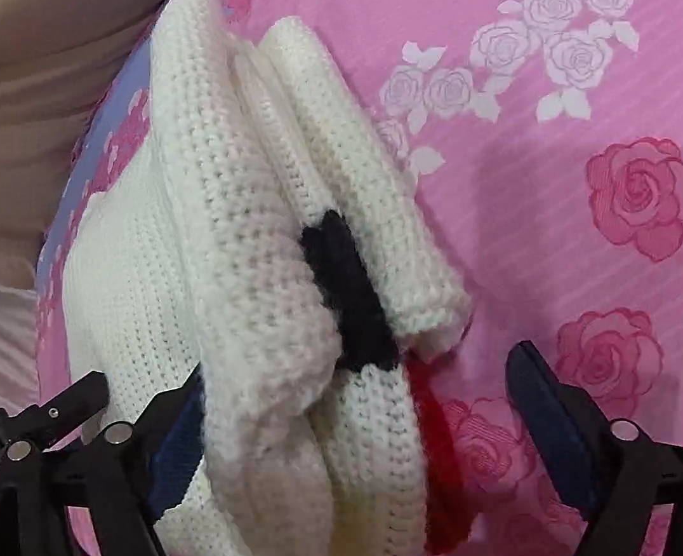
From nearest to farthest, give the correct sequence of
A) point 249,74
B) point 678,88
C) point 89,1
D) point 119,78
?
point 678,88 → point 249,74 → point 89,1 → point 119,78

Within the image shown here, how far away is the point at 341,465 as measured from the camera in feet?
0.363

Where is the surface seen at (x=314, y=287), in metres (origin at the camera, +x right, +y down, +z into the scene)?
(-0.007, 0.003, 0.105)

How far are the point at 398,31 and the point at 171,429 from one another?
16.9 cm

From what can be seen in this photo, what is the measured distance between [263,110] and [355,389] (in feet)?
0.322

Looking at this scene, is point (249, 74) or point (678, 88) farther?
point (249, 74)

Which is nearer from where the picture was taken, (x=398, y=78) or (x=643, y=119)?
(x=643, y=119)

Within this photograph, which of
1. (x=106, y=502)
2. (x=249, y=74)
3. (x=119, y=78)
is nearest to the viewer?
(x=106, y=502)

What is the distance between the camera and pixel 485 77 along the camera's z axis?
4.61 inches

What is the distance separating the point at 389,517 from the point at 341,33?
0.207m

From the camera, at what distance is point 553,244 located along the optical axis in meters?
0.100

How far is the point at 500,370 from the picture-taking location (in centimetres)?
10.8

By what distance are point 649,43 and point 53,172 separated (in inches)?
40.27

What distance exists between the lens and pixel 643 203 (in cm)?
8.2

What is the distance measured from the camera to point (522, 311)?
10.5 centimetres

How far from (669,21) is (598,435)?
0.127 meters

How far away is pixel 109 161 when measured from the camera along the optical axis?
429 mm

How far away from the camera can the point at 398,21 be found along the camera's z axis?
14.6 cm

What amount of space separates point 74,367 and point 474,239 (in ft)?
0.787

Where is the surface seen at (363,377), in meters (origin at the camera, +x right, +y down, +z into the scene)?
(0.006, 0.028, 0.108)

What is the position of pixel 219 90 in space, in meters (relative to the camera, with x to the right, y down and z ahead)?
(-0.039, -0.058, 0.109)

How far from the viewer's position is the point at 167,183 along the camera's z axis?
0.102m

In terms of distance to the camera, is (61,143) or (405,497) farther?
(61,143)
